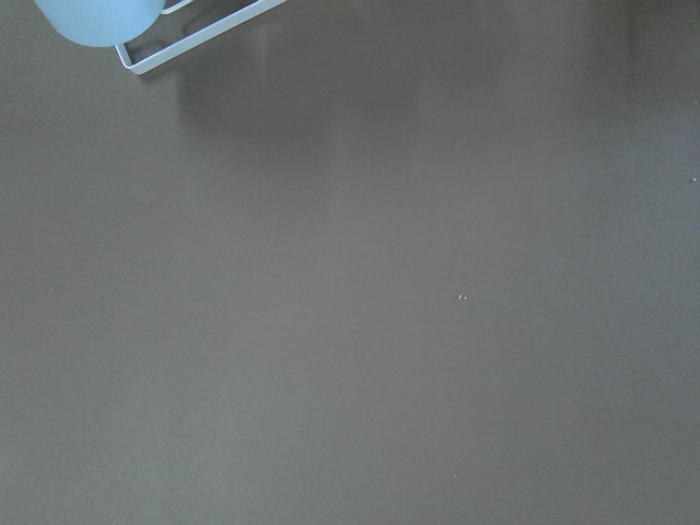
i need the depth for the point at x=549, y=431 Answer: From the viewpoint of this photo, the point at x=549, y=431 is 0.361 meters away.
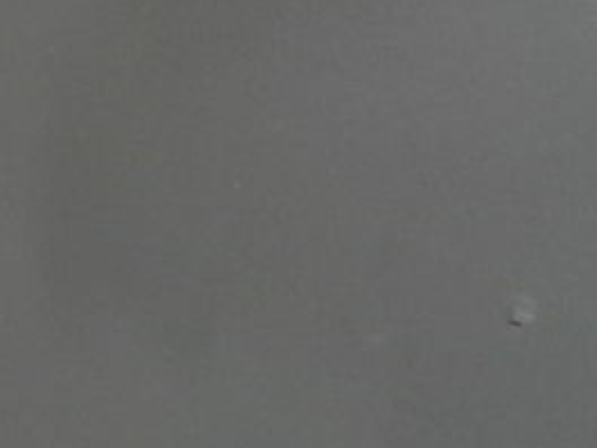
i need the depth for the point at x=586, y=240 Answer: From the viewpoint of this photo, the point at x=586, y=240 is 0.244 meters away.
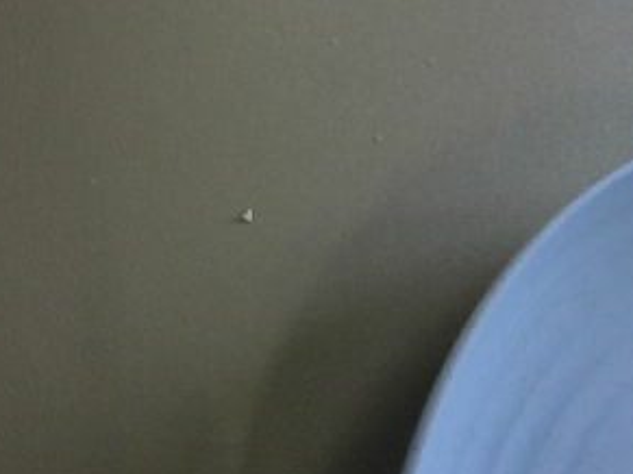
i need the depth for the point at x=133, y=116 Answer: From the viewpoint of this photo, the point at x=133, y=116 is 0.202 meters away.
